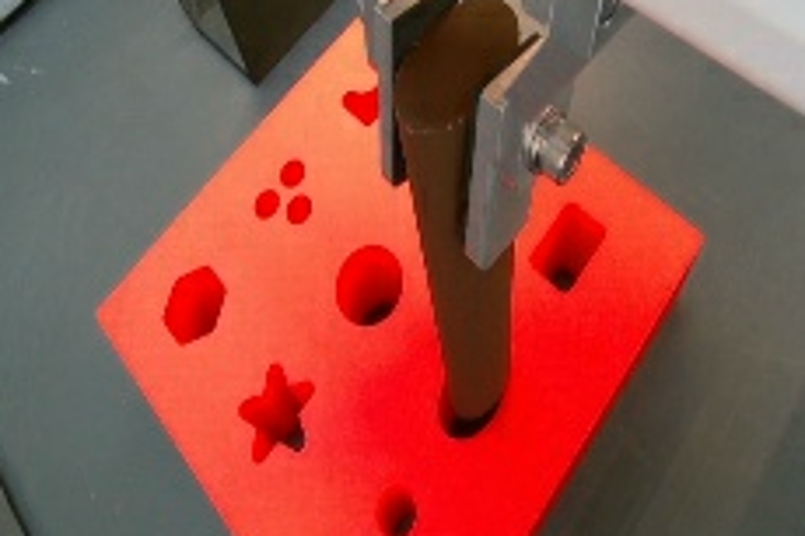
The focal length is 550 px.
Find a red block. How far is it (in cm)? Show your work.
Position in the image: (316, 436)
Edges: (155, 245), (555, 491)
Size in pixels = sqrt((555 - 155)^2 + (491 - 245)^2) = 470 px
True size ≈ 23.4 cm
Distance from the camera = focal length * true size / size in pixels = 550 * 23.4 / 470 = 27.4 cm
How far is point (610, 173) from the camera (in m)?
0.285
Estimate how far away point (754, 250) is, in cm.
31.2
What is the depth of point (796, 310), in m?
0.297
